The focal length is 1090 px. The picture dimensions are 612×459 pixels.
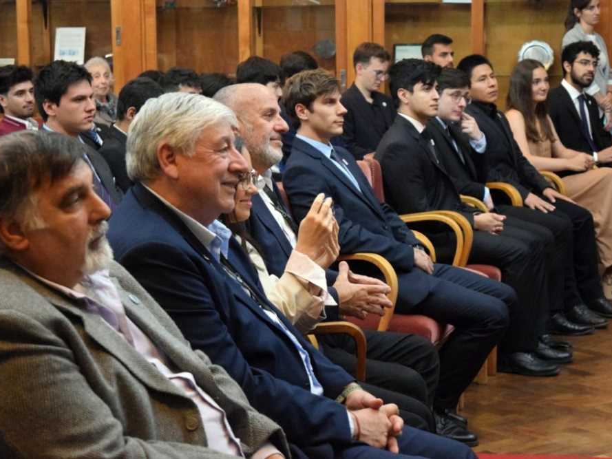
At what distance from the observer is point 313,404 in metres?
2.53

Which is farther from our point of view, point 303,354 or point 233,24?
point 233,24

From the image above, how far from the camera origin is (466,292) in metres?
4.32

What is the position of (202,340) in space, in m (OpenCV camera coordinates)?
(-0.23, 0.25, 2.40)

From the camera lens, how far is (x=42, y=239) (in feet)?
6.00

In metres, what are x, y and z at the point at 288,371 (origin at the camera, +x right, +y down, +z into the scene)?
(-0.04, 0.35, 2.68)

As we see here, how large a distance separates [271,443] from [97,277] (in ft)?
1.76

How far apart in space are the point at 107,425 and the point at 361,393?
115cm

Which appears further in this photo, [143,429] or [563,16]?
[563,16]

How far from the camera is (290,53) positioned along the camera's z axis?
7.39 meters

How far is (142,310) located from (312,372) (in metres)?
0.75

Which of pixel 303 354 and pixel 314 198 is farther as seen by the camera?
pixel 314 198

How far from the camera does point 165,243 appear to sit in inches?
95.0

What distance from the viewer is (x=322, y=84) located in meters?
4.59

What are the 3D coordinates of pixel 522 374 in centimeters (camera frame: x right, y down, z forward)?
(101, 67, 509)

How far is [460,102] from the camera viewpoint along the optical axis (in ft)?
19.3

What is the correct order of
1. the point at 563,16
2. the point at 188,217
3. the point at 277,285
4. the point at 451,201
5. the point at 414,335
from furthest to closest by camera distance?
the point at 563,16 > the point at 451,201 > the point at 414,335 > the point at 277,285 > the point at 188,217

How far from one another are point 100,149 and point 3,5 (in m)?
3.68

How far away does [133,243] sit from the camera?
7.96 ft

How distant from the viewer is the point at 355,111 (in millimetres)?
6984

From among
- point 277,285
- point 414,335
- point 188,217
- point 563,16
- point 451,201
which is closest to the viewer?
point 188,217

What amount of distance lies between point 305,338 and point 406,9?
215 inches

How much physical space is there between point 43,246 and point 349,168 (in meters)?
2.82
